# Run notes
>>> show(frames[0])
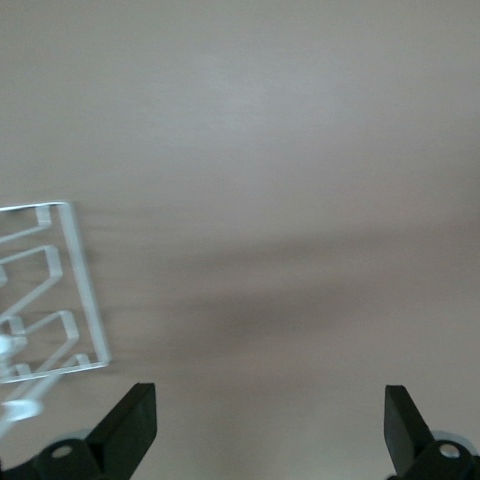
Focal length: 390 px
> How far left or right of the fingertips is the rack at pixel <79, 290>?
Left 10.9 inches.
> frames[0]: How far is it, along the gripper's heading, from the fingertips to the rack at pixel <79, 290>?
13.4 inches.
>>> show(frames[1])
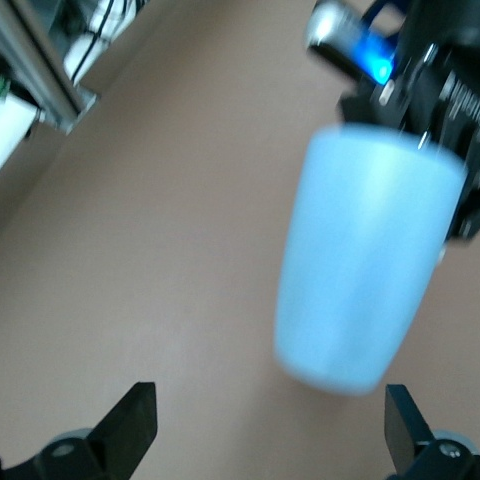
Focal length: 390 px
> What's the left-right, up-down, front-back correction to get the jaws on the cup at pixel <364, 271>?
Right 1.6 inches, then up 1.9 inches, then forward 0.8 inches.
